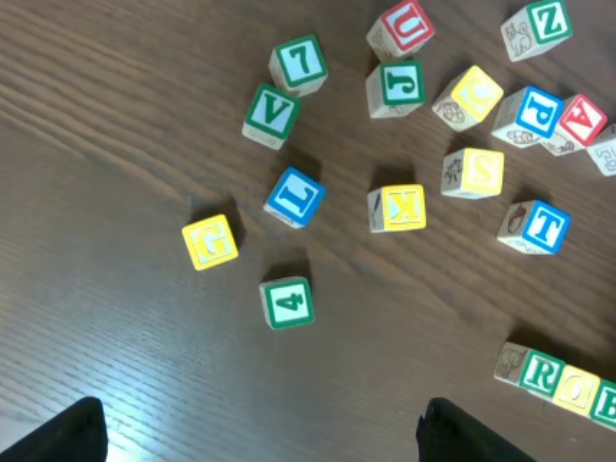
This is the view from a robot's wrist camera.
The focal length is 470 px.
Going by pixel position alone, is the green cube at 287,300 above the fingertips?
Yes.
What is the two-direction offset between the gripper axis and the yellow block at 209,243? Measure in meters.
To line the gripper up with the yellow block at 209,243 in its own frame, it should move 0.033 m left and 0.054 m down.
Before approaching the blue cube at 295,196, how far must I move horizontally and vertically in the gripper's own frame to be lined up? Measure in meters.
Aligning the claw with the blue cube at 295,196 in the gripper's frame takes 0.024 m right and 0.028 m down.
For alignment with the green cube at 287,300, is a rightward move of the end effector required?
Yes.
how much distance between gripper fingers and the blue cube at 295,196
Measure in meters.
Close to 0.233 m.
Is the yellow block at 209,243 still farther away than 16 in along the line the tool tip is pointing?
No.
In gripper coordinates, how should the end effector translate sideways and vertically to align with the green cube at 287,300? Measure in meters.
The sideways and vertical offset from the gripper's axis to the green cube at 287,300 is 0.019 m right and 0.090 m down.
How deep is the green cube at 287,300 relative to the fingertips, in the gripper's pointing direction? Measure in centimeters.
Around 20.0 cm forward.
